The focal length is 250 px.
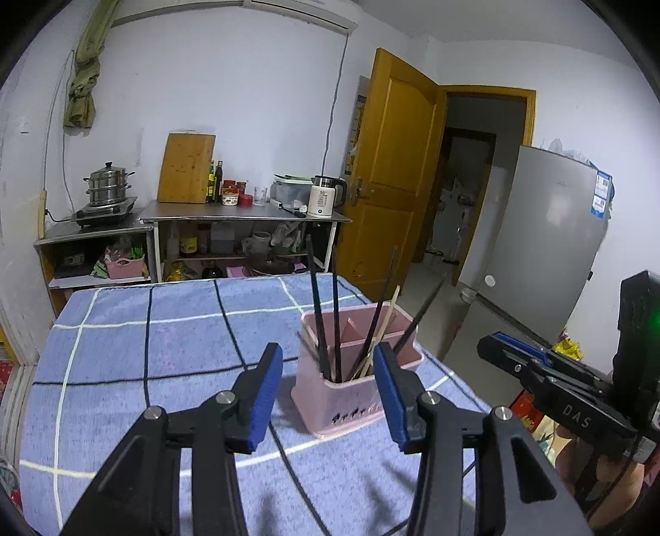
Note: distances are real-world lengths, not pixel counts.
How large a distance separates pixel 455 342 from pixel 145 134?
2.184m

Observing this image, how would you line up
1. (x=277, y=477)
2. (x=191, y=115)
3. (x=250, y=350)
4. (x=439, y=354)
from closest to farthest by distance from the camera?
1. (x=277, y=477)
2. (x=250, y=350)
3. (x=191, y=115)
4. (x=439, y=354)

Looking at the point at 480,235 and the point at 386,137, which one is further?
the point at 480,235

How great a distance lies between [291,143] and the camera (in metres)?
1.556

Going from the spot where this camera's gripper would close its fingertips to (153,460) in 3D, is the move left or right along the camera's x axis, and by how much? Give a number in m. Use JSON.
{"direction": "left", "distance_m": 0.048}

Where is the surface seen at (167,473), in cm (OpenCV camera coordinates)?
(-4.7, 5.7, 4.8)

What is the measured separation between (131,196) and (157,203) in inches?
8.71

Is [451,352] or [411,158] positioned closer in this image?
[451,352]

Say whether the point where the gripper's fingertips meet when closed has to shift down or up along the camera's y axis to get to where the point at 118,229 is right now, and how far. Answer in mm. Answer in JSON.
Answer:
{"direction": "up", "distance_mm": 281}

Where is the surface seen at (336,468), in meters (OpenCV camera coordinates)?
(0.012, 0.227, 0.250)

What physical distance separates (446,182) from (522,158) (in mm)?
2813

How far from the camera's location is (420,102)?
1.434 meters

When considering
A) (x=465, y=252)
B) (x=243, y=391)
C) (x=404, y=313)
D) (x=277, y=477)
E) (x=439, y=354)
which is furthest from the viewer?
(x=465, y=252)

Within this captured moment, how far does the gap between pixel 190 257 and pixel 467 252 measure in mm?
2960

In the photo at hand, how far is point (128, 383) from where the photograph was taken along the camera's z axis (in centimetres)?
27.4

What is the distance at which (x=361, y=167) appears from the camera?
4.922 ft

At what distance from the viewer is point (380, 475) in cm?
24.5

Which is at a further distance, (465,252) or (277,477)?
(465,252)

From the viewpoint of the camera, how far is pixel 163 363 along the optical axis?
334 mm

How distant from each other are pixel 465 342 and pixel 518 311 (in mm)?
347

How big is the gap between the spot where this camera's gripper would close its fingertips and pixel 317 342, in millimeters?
134

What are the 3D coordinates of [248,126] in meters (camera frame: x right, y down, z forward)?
(-0.506, -1.015, 1.359)

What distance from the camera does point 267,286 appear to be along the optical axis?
24.33 inches

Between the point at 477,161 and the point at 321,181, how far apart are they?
268.3cm

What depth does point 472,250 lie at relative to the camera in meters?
2.745

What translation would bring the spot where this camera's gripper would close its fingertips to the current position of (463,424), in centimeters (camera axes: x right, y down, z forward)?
(4.5, 1.2, -6.5)

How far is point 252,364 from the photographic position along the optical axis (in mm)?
383
